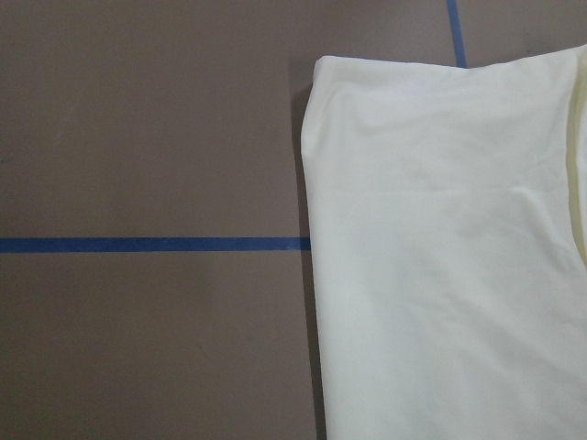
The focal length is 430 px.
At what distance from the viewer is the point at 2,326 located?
0.887ft

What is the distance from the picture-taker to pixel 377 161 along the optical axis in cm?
34.2

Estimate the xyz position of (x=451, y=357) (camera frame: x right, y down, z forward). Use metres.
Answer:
(0.116, 0.100, 0.314)

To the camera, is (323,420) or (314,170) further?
(314,170)

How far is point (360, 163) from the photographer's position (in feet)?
1.11

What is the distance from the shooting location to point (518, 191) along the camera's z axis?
355 millimetres

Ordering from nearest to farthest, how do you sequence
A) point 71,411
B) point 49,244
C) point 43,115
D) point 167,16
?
point 71,411, point 49,244, point 43,115, point 167,16

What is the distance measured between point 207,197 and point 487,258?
221 millimetres

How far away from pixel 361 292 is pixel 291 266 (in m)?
0.06

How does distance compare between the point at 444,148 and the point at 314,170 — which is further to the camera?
the point at 444,148

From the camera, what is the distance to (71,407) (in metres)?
0.27

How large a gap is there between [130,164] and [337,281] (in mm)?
173

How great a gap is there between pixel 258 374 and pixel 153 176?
0.16 meters

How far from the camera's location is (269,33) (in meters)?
0.36

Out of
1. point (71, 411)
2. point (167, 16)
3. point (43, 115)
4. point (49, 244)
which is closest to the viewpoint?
point (71, 411)

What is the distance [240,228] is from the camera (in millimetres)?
313

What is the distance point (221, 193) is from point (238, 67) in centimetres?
11.0

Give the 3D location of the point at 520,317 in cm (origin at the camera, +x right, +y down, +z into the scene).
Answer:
(17.5, 7.3, 32.8)

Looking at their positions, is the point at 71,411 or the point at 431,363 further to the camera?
the point at 431,363

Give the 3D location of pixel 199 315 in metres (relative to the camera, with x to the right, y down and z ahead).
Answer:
(-0.065, 0.064, 0.292)

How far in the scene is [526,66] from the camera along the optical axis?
0.40 m

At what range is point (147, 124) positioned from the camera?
32.1 centimetres

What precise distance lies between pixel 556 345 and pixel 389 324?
13.6 centimetres
